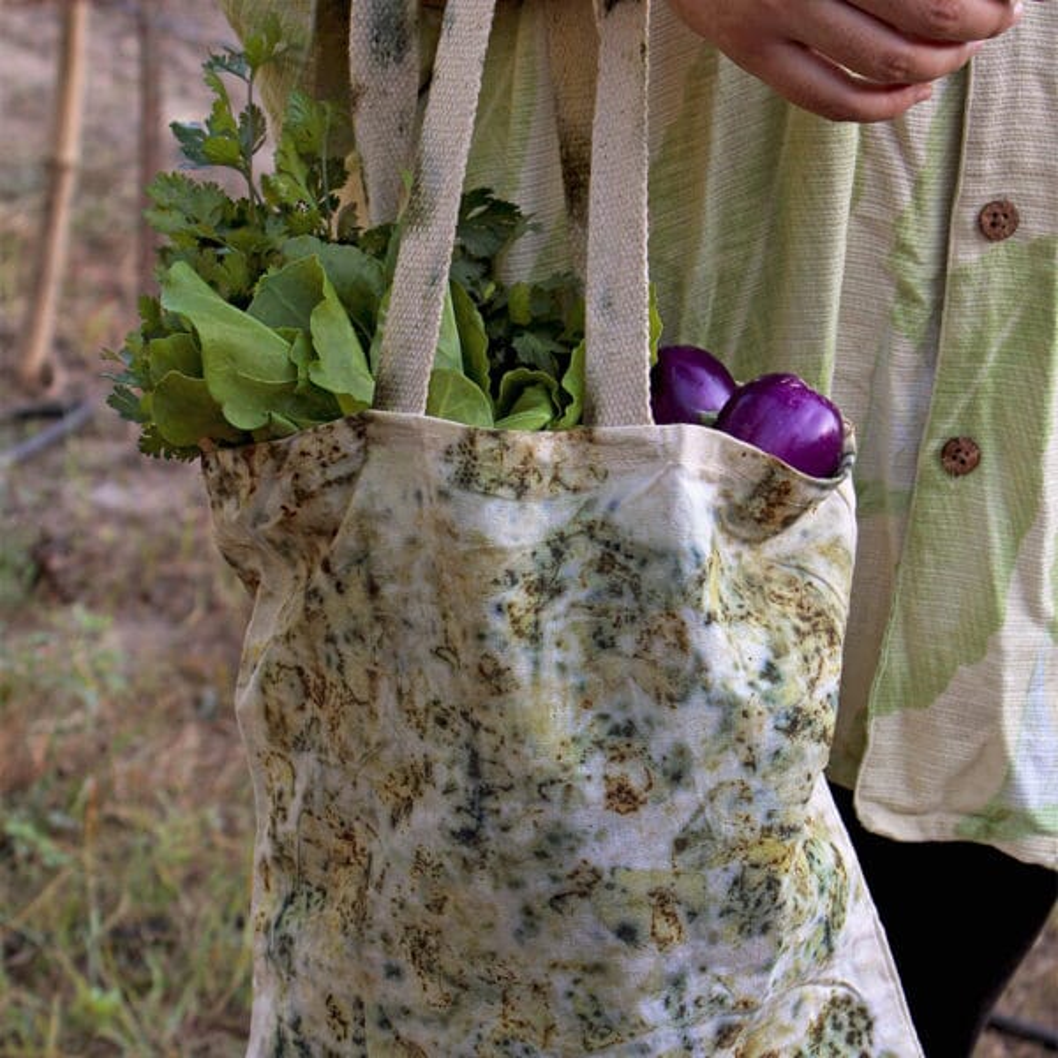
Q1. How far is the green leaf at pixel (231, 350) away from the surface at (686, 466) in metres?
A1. My estimate is 0.26 m.

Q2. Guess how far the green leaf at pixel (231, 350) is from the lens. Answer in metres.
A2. The camera is 1.28 m from the green leaf at pixel (231, 350).

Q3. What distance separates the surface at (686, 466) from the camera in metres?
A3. That's 1.24 m.

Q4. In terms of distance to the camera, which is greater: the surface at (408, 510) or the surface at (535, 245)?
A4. The surface at (535, 245), it's more distant.

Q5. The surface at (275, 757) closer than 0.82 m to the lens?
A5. No

